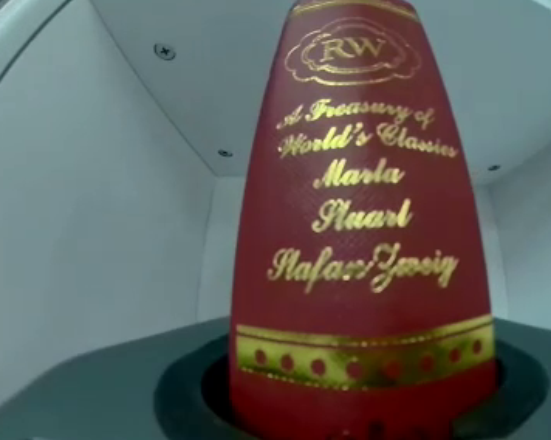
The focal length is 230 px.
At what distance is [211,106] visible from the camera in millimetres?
167

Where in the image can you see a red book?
(364, 244)

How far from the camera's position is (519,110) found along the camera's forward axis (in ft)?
0.339

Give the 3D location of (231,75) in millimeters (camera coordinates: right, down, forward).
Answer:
(-32, -89, 136)

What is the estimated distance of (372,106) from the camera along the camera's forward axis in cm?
5.7

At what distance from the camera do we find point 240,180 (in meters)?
0.286

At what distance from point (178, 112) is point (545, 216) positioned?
374mm

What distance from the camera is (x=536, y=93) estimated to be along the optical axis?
0.083 metres

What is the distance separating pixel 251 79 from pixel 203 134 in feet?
0.272

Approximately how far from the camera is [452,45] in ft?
0.266

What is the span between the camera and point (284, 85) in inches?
2.90

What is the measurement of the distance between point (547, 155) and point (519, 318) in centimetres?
20.6

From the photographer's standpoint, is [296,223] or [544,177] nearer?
[296,223]

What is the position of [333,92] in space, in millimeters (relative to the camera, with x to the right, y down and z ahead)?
(16, -38, 62)

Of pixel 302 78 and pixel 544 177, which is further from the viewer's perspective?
pixel 544 177

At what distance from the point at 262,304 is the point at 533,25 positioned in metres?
0.184

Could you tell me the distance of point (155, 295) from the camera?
0.191 m
